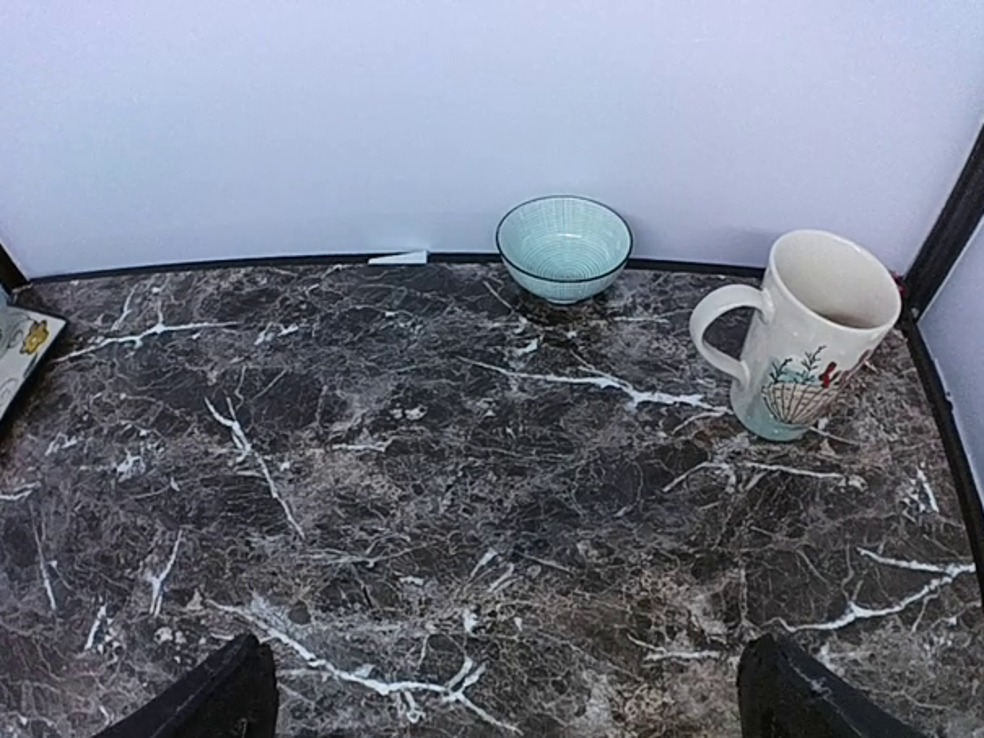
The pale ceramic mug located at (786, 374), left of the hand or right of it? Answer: Right
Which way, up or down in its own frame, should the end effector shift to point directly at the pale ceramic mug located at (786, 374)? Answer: Down
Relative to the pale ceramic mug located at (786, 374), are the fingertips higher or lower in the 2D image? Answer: Lower
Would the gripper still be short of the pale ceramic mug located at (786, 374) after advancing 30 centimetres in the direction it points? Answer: No
